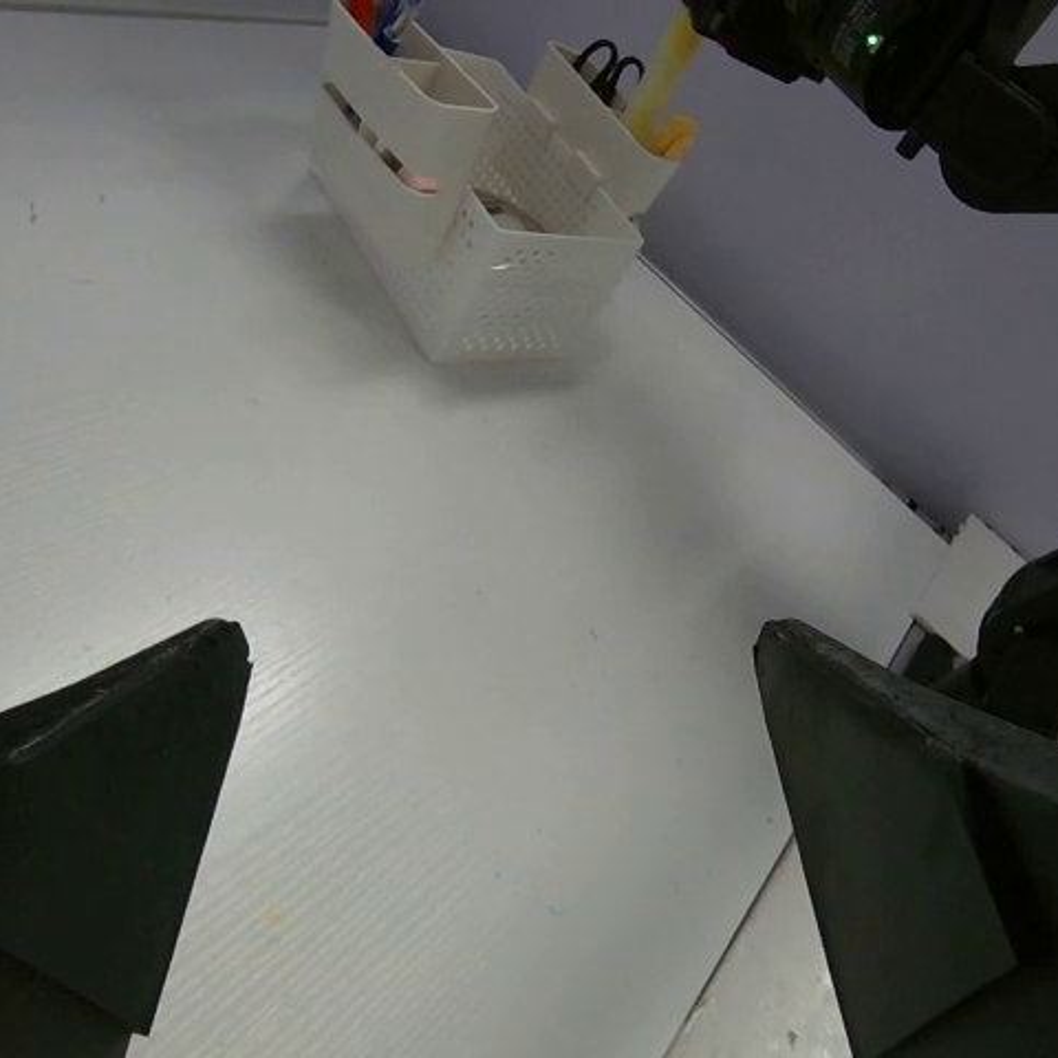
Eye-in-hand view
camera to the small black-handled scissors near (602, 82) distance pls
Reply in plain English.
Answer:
The depth at the small black-handled scissors near (602, 82) is 57.6 centimetres.
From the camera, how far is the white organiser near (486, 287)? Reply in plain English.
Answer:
The distance from the camera to the white organiser near (486, 287) is 50.4 centimetres.
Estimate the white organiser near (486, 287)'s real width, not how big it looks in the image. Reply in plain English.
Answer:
Measured across, the white organiser near (486, 287) comes to 21.4 centimetres.
